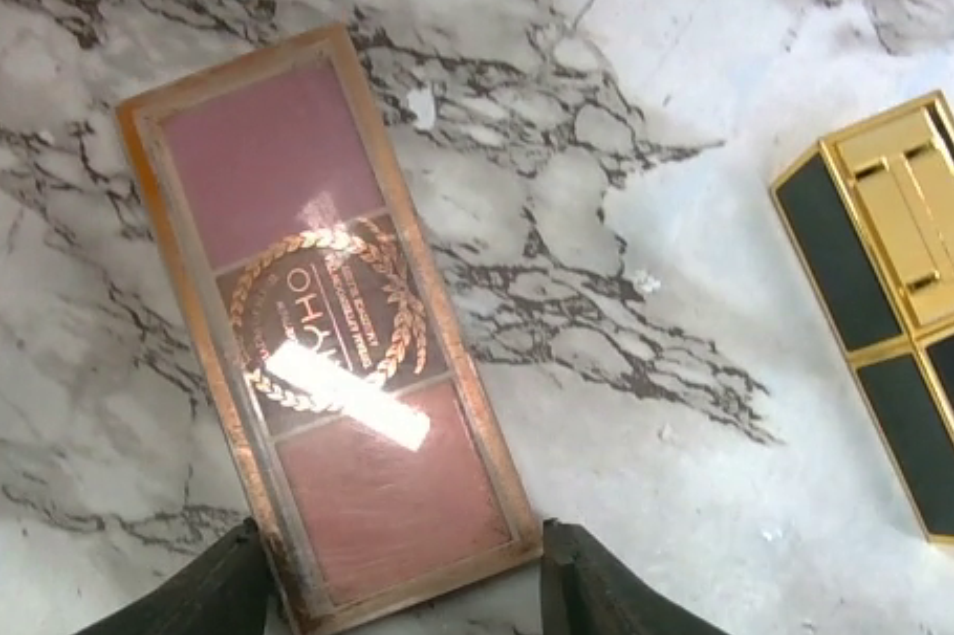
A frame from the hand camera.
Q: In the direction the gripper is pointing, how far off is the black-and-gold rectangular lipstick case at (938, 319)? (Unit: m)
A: Looks like 0.020 meters.
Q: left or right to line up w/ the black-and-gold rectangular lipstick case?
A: That's right.
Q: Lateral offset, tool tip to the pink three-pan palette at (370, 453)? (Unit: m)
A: For the pink three-pan palette: 0.009 meters to the left.
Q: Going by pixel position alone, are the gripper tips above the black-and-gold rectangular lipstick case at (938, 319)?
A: No.
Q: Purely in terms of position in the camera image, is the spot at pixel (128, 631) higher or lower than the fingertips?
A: In the camera image, the spot at pixel (128, 631) appears lower than the fingertips.
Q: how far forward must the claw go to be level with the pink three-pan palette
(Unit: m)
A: Roughly 0.016 meters ahead of the tips.
